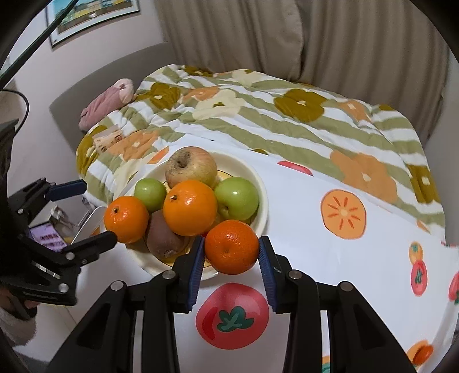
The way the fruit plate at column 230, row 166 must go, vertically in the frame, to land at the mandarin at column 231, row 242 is down.
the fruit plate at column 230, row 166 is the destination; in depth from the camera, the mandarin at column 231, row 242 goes farther
